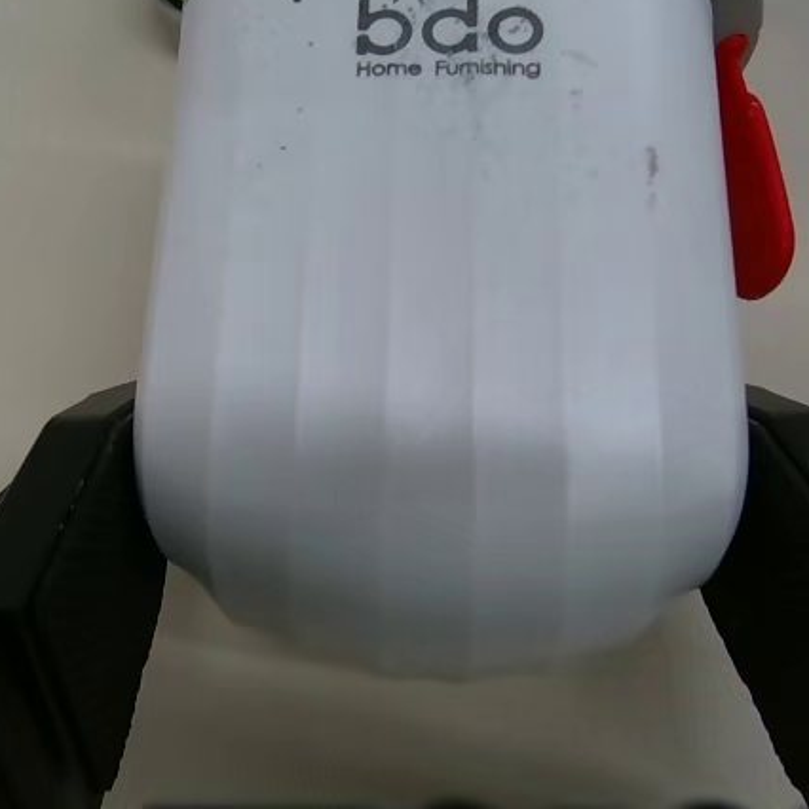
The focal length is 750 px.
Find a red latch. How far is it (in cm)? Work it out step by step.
Location: (762, 221)
Opposite edges: (744, 37), (769, 291)
Apparent size = √((769 - 744)² + (291 - 37)²) = 255 px
Physical size ≈ 3.0 cm
Distance = focal length × physical size / apparent size = 750 × 3.0 / 255 = 8.8 cm
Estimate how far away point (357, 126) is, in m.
0.076
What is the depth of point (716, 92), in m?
0.086
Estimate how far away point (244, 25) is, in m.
0.079
